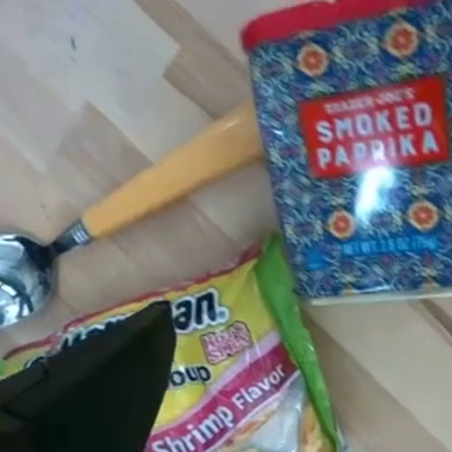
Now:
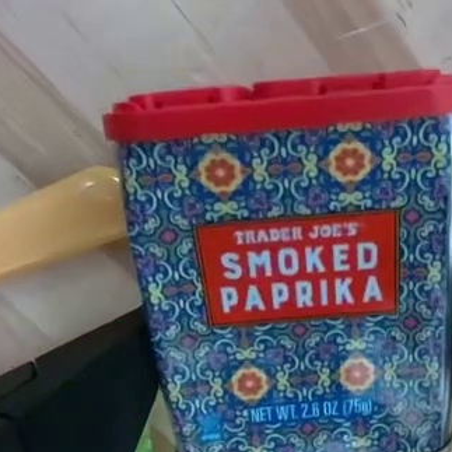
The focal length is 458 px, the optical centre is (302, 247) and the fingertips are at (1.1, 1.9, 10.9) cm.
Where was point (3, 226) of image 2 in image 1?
[194, 148]
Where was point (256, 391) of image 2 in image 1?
[347, 229]
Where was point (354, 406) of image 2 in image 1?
[422, 242]
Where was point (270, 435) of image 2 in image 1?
[358, 265]
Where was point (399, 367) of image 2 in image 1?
out of view
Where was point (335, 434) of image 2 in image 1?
[407, 265]
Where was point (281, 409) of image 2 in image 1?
[366, 244]
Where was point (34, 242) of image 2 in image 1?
[213, 157]
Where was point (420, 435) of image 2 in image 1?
out of view
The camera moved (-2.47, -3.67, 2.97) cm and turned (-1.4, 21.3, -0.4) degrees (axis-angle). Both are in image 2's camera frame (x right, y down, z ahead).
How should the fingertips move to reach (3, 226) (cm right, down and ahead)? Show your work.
Match in image 1: (194, 148)
Lens distortion: small
Without the rotation = (194, 148) rotated by (1.4, -21.3, 0.4) degrees = (-14, 115)
Parallax in y = 115 - 226 = -111 px
Pixels from centre = 115 - 247 = -132 px
Depth = (focal length * move down - pixels from centre * move ahead) / parallax = (458 * (-3.67) - (-132) * 2.97) / (-111) = (-1680.86 - (-392.04)) / (-111) = -1288.82 / (-111) = 11.6 cm
Right of the camera = (x - centre x) * depth / focal length = (3 - 302) * 11.6 / 458 = -7.6 cm
Down from the camera = (y - centre y) * depth / focal length = (226 - 247) * 11.6 / 458 = -0.5 cm
From the fingertips = (right, down, depth) - fingertips = (-7.6, -0.5, 11.6) - (1.1, 1.9, 10.9) = (-8.7, -2.4, 0.7) cm
Between the fingers? no
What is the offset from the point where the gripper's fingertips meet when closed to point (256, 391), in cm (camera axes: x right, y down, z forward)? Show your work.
Match in image 1: (347, 229)
Lens distortion: small
Without the rotation = (347, 229) rotated by (1.4, -21.3, 0.4) degrees = (173, 217)
Parallax in y = 217 - 391 = -174 px
Pixels from centre = 217 - 247 = -30 px
Depth = (focal length * move down - pixels from centre * move ahead) / parallax = (458 * (-3.67) - (-30) * 2.97) / (-174) = (-1680.86 - (-89.1)) / (-174) = -1591.76 / (-174) = 9.1 cm
Right of the camera = (x - centre x) * depth / focal length = (256 - 302) * 9.1 / 458 = -0.9 cm
Down from the camera = (y - centre y) * depth / focal length = (391 - 247) * 9.1 / 458 = 2.9 cm
From the fingertips = (right, down, depth) - fingertips = (-0.9, 2.9, 9.1) - (1.1, 1.9, 10.9) = (-2.0, 1.0, -1.8) cm
Between the fingers? yes
